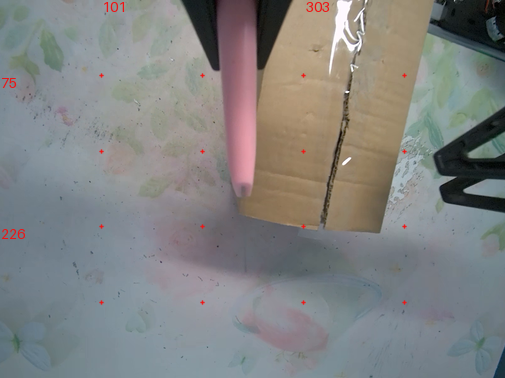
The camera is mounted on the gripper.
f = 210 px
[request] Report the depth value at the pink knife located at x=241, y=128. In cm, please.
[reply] 7 cm
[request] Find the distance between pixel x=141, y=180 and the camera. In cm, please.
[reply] 32 cm
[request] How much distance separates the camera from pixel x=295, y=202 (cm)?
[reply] 18 cm
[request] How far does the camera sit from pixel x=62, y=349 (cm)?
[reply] 35 cm
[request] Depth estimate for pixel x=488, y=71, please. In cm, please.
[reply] 38 cm
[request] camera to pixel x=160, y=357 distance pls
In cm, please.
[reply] 38 cm
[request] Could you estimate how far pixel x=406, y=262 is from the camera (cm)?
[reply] 41 cm
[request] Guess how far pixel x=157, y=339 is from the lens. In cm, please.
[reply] 37 cm
